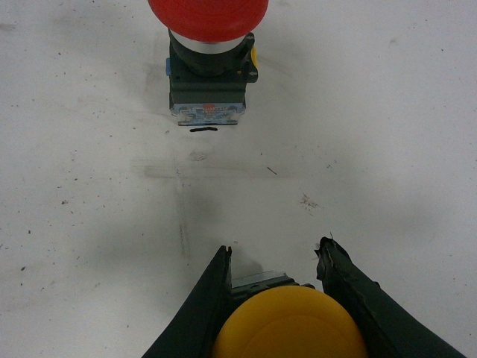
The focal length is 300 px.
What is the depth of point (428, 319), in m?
0.150
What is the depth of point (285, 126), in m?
0.164
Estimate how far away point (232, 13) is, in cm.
9.0
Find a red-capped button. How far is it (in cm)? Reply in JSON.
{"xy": [207, 45], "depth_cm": 9.7}
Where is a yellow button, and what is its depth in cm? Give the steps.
Position in the image: (291, 324)
Edges: (226, 321), (354, 321)
Apparent size = 354 - 226 = 128 px
True size ~ 3.1 cm
Distance from the camera = focal length * true size / apparent size = 300 * 3.1 / 128 = 7.3 cm
